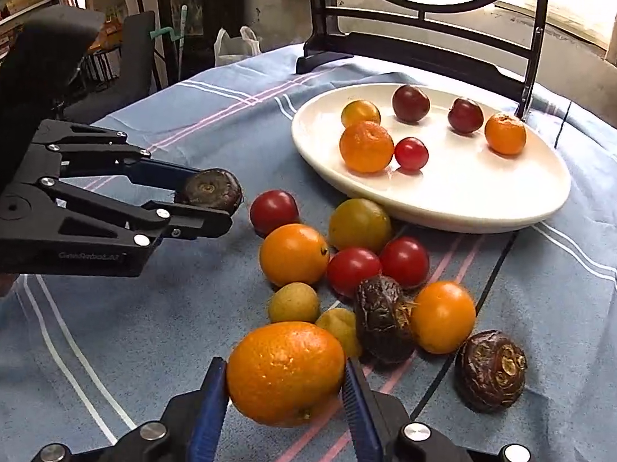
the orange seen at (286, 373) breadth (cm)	3.8
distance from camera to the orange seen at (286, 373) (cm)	10.5
